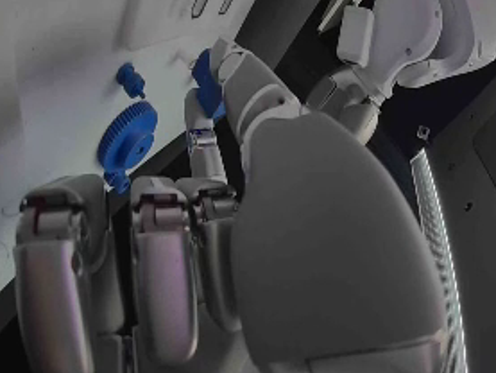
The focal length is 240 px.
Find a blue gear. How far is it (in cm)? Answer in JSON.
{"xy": [128, 137], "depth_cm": 18.7}
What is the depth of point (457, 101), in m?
2.42
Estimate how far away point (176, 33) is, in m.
0.16
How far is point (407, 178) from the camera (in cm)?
257.5
